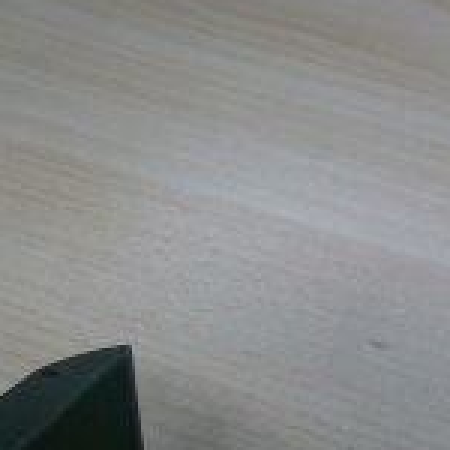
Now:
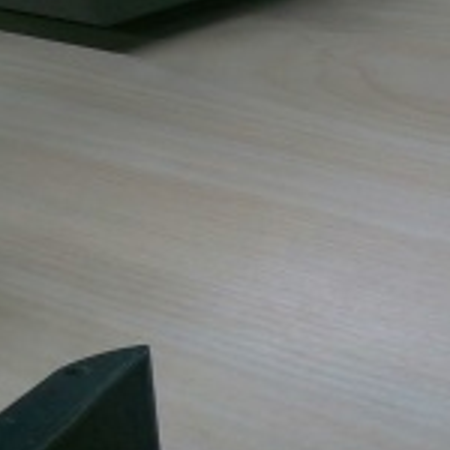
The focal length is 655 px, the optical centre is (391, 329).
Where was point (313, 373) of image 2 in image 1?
hidden
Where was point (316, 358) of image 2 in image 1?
hidden
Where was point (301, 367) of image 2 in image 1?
hidden
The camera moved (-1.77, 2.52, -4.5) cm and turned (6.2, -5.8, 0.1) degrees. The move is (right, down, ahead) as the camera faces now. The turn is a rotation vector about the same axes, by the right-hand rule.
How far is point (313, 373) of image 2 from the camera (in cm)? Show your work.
Match in image 1: hidden, so can't triangulate
Depth: about 18.2 cm
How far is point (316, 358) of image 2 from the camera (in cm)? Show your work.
Match in image 1: hidden, so can't triangulate
Depth: about 18.5 cm
